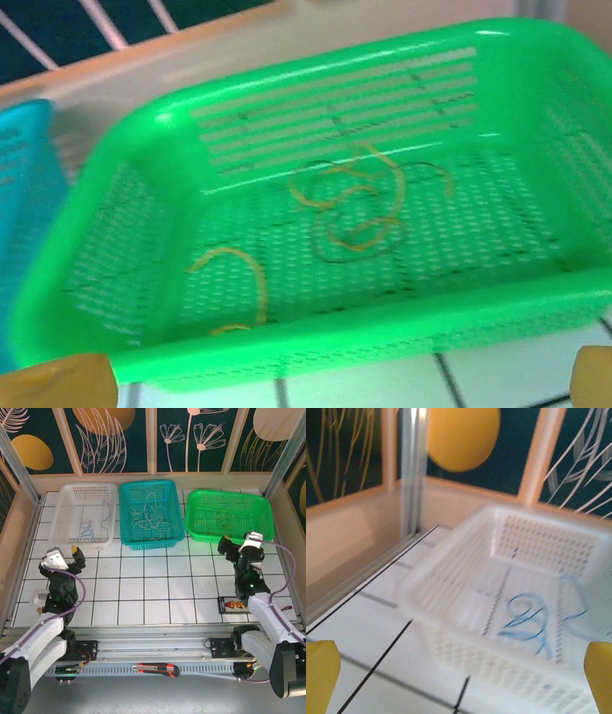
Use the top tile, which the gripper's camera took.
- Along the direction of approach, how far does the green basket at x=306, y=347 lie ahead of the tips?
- 8 centimeters.
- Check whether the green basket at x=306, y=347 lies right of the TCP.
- No.
